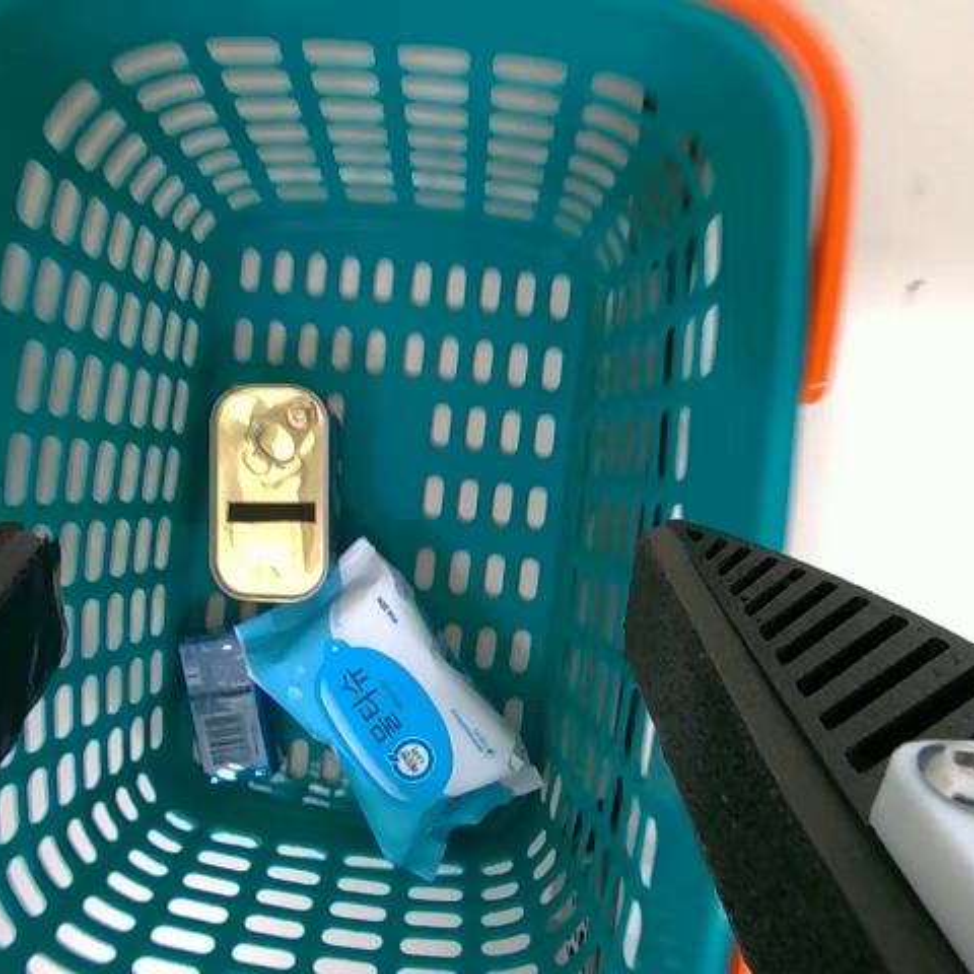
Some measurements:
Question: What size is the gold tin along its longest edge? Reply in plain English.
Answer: 10.4 centimetres.

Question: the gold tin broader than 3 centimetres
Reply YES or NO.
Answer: YES

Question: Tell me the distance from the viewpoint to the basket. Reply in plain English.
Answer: 41.2 centimetres from the camera.

